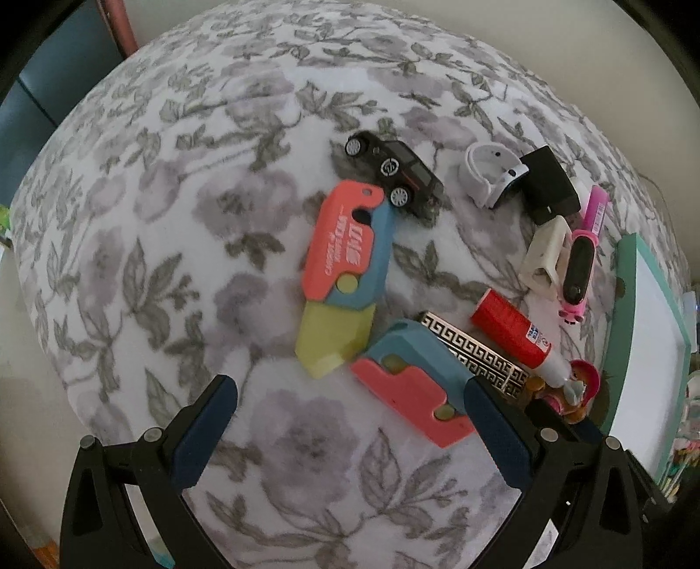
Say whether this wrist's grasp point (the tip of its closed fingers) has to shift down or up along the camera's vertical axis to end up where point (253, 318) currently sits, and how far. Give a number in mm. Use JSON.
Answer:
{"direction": "up", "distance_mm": 25}

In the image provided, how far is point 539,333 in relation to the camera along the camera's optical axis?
0.12m

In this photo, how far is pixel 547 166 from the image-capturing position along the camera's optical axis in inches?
5.65

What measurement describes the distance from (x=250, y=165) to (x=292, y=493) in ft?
0.71

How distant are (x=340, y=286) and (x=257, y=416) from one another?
86 mm

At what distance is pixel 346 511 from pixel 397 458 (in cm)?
4.8

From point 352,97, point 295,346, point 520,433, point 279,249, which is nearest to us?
point 520,433

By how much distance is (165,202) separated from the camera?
0.16 metres

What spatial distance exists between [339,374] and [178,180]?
0.599 ft

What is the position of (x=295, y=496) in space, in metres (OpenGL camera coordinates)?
(-0.031, -0.115, -0.126)

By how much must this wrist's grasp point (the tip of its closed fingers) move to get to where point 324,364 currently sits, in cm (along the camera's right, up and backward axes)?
(-1.2, 0.3, -0.2)

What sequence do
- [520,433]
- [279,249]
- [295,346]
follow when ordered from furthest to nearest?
1. [279,249]
2. [295,346]
3. [520,433]

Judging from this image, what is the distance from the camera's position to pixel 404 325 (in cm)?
12.3

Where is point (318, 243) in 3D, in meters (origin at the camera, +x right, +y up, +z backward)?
(-0.015, 0.029, -0.135)

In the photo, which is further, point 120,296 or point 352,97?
point 352,97

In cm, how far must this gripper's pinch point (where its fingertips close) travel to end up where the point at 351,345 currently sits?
1.3

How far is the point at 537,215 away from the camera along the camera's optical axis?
0.518ft

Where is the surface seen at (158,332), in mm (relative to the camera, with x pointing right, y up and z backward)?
(-121, -20, -139)

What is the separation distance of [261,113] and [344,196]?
0.416 ft

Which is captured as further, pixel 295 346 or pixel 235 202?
pixel 235 202

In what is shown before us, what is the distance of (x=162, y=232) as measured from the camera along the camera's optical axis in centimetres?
15.1

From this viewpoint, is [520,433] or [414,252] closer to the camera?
[520,433]

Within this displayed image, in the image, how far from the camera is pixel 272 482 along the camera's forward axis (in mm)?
127

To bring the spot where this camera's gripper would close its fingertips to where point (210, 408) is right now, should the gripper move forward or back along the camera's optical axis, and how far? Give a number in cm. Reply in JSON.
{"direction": "back", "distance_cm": 4.9}

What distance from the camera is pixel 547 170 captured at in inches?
5.65

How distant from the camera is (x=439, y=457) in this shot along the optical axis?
0.446 ft

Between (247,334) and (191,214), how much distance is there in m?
0.09
